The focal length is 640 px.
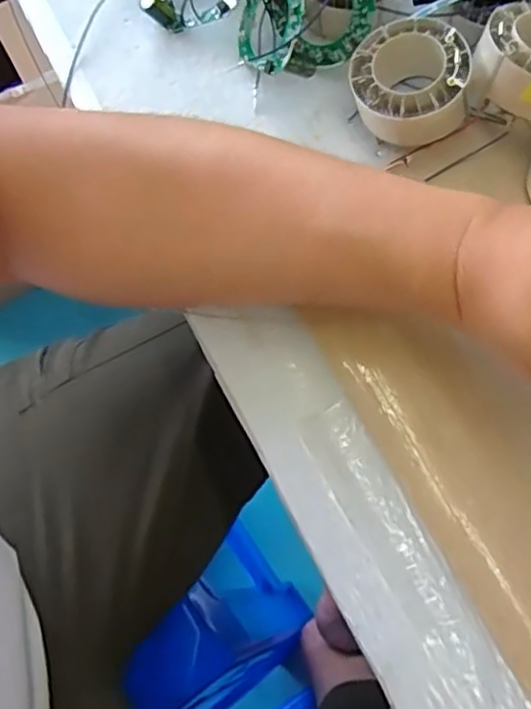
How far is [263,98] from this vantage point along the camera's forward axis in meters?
0.369

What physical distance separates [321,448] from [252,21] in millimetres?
259

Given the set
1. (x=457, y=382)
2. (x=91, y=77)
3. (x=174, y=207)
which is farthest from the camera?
(x=91, y=77)

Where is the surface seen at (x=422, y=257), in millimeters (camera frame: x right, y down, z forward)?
(63, -39, 248)

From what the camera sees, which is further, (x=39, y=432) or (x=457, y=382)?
(x=39, y=432)

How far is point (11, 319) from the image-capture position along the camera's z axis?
120.4 cm

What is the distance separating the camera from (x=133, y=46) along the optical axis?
0.396 meters

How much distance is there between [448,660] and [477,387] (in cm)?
11.7

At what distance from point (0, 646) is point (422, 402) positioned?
0.285 metres

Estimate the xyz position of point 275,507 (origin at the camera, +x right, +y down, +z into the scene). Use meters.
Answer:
(0.024, 0.230, 1.071)

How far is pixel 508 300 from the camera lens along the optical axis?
0.220 metres

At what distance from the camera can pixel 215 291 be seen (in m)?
0.307

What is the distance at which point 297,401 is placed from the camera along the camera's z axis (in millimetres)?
320

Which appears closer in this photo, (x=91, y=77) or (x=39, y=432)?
(x=91, y=77)

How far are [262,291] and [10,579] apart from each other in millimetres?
258

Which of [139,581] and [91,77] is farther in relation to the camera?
[139,581]

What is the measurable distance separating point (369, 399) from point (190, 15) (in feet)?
0.862

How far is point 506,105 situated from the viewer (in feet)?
1.030

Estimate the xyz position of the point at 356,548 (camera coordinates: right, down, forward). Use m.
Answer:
(0.043, 0.083, 0.300)

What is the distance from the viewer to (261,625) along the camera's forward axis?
78.1cm

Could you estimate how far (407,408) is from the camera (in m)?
0.315

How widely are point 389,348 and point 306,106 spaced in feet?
0.515

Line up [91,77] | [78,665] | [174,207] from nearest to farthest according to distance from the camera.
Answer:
[174,207], [91,77], [78,665]
